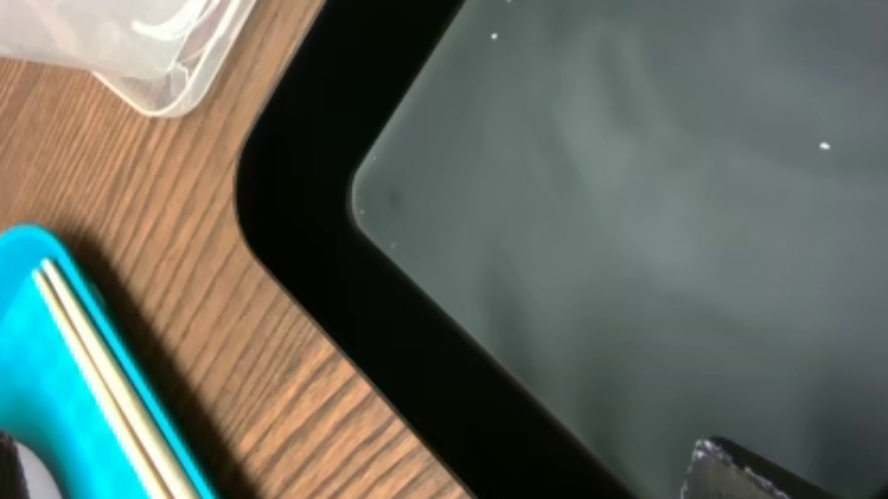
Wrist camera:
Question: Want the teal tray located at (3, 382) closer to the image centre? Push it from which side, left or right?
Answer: Left.

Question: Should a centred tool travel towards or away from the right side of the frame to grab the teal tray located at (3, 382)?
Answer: Away from.

